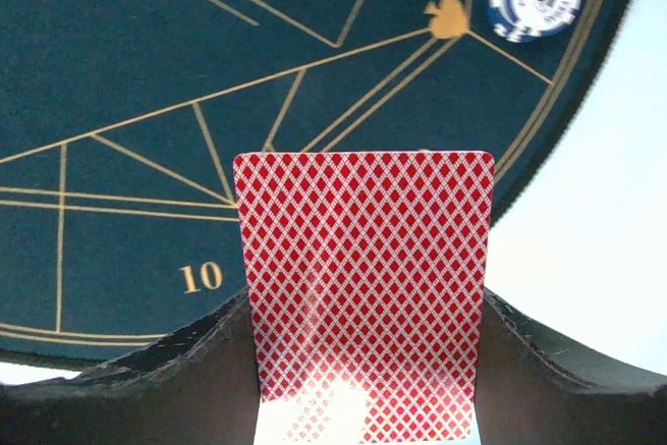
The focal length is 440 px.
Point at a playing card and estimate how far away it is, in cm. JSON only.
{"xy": [366, 222], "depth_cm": 10.9}
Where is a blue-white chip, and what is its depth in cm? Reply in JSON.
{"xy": [531, 15], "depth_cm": 23.0}
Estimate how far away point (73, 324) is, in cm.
25.3
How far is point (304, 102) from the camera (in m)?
0.240
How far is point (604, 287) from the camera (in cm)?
28.9
